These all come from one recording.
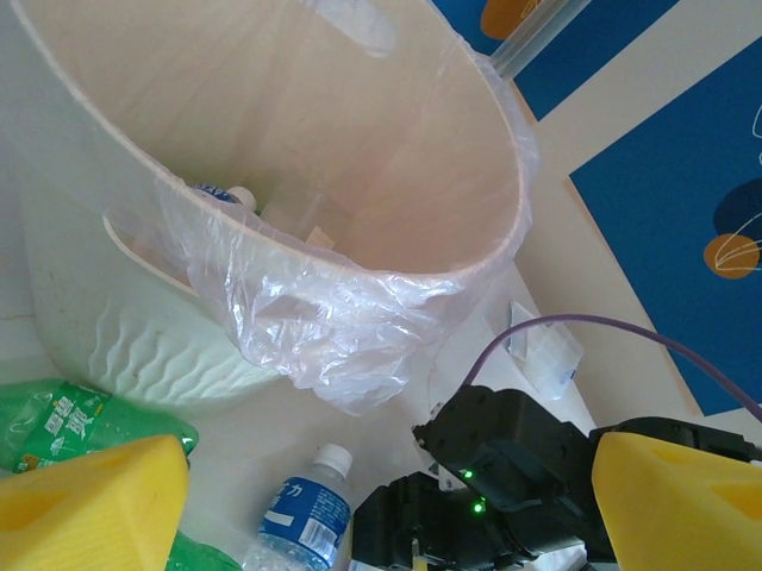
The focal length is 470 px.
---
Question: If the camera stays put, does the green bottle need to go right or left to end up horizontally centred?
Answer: right

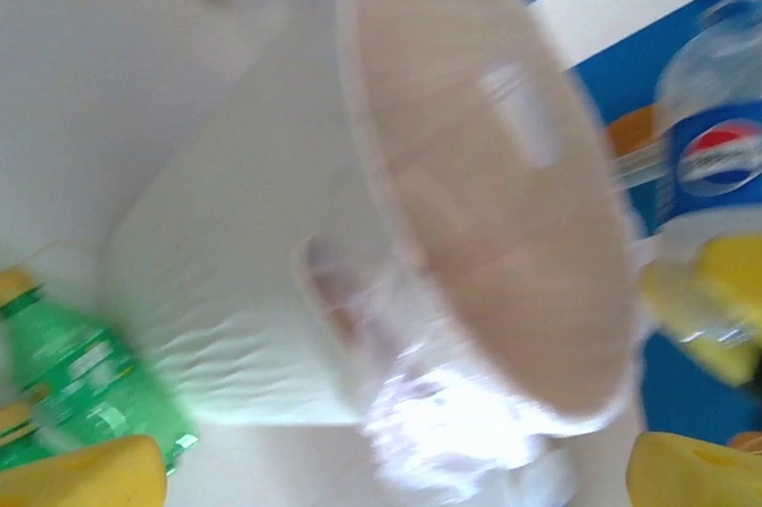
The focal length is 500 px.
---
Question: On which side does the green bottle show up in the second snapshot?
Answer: left

